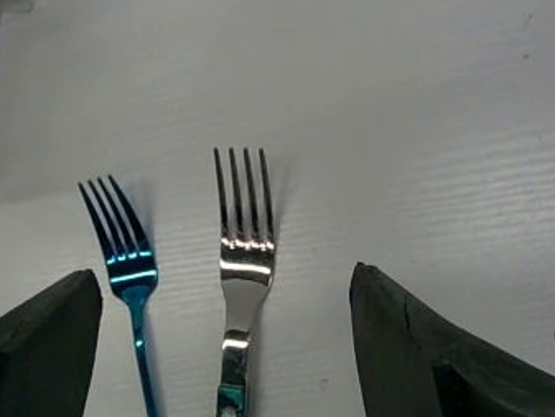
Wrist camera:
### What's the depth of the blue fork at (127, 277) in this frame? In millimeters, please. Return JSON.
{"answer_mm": 290}

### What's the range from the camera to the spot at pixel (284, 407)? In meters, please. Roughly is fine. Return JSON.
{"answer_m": 0.27}

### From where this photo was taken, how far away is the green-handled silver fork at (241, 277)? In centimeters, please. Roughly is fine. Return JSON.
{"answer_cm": 28}

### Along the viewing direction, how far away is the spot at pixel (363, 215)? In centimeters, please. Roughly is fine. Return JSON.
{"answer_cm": 27}

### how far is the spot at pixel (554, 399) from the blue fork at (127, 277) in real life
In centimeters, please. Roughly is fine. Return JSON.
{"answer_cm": 24}

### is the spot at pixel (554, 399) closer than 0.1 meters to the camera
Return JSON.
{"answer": true}

